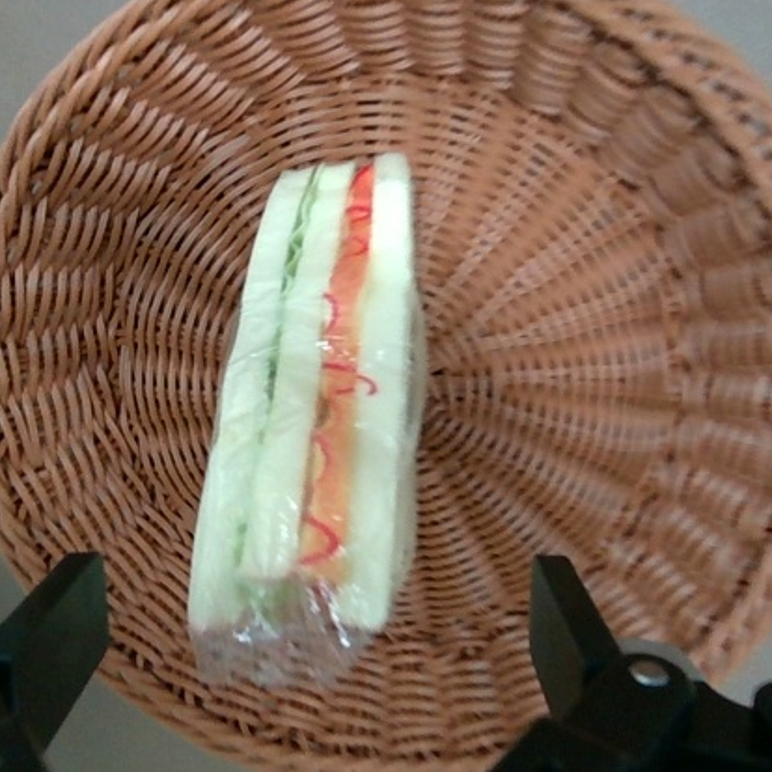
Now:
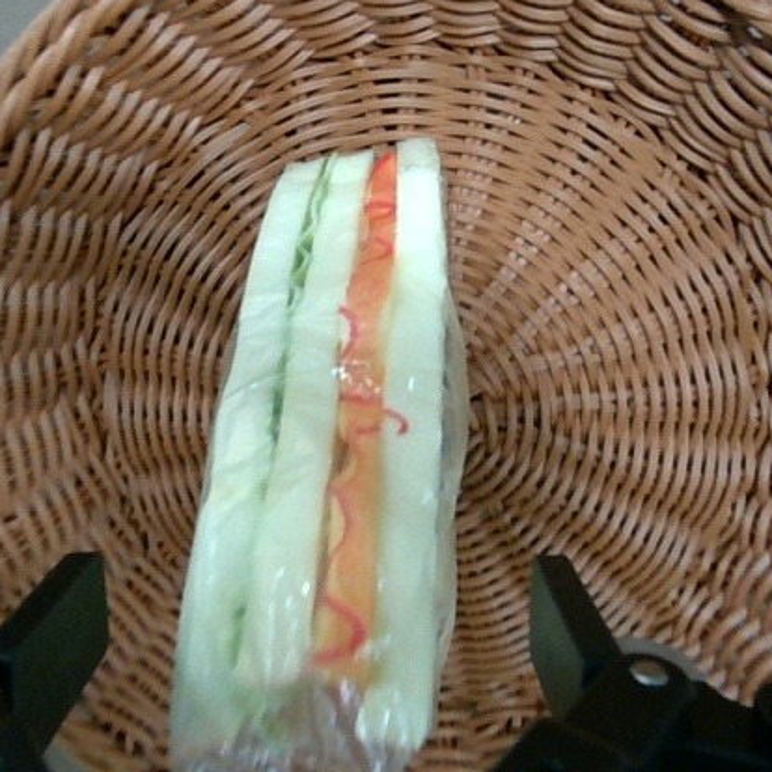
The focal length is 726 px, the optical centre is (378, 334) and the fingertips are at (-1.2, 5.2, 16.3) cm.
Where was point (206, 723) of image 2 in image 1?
[217, 607]
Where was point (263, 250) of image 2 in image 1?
[262, 244]
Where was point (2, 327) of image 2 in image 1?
[36, 305]
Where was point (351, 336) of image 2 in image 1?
[333, 316]
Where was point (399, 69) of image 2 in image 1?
[379, 93]
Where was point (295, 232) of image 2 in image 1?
[288, 230]
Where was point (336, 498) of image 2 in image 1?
[318, 443]
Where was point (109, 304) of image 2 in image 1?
[125, 287]
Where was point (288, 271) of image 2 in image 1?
[282, 262]
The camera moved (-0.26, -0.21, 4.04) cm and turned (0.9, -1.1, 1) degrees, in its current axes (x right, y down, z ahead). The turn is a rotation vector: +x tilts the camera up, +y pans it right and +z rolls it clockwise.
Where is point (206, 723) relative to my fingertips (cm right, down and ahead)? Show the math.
In image 1: (217, 607)
Lens distortion: small
Without the rotation = (217, 607) rotated by (-0.9, 1.1, -1) degrees = (236, 622)
Disparity in y = 622 - 723 = -101 px
Pixels from centre = 622 - 334 = 288 px
Depth = (focal length · move down - pixels from centre · move ahead) / disparity = (726 · (-0.21) - 288 · 4.04) / (-101) = (-152.46 - 1163.52) / (-101) = -1315.98 / (-101) = 13.0 cm
Right of the camera = (x - centre x) · depth / focal length = (206 - 378) · 13.0 / 726 = -3.1 cm
Down from the camera = (y - centre y) · depth / focal length = (723 - 334) · 13.0 / 726 = 7.0 cm
Offset = (right, down, depth) - fingertips = (-3.1, 7.0, 13.0) - (-1.2, 5.2, 16.3) = (-1.9, 1.8, -3.3) cm
Would the fingertips close on that exact spot? maybe
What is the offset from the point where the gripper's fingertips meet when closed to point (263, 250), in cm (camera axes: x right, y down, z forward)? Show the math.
In image 1: (262, 244)
Lens distortion: small
Without the rotation = (262, 244) rotated by (-0.9, 1.1, -1) degrees = (275, 258)
Disparity in x = 275 - 263 = 12 px
Pixels from centre = 275 - 378 = -103 px
Depth = (focal length · move right - pixels from centre · move ahead) / disparity = (726 · (-0.26) - (-103) · 4.04) / 12 = (-188.76 - (-416.12)) / 12 = 227.36 / 12 = 18.9 cm
Right of the camera = (x - centre x) · depth / focal length = (263 - 378) · 18.9 / 726 = -3.0 cm
Down from the camera = (y - centre y) · depth / focal length = (250 - 334) · 18.9 / 726 = -2.2 cm
Offset = (right, down, depth) - fingertips = (-3.0, -2.2, 18.9) - (-1.2, 5.2, 16.3) = (-1.8, -7.4, 2.6) cm
Would the fingertips close on that exact spot? no
